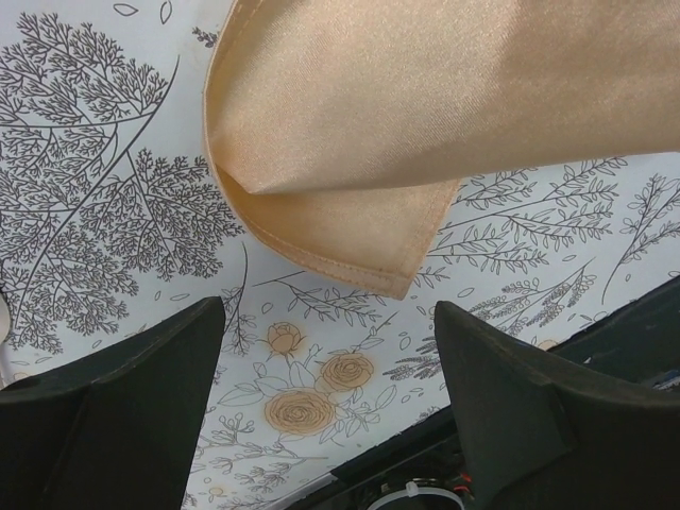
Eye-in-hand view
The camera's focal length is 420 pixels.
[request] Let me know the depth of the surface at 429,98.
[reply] about 0.114 m
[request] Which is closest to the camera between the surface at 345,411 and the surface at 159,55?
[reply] the surface at 159,55
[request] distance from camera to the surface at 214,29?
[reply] about 0.131 m
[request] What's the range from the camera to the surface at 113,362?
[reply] about 0.086 m
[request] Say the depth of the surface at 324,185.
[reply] about 0.133 m
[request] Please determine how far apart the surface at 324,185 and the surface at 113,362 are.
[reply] about 0.078 m
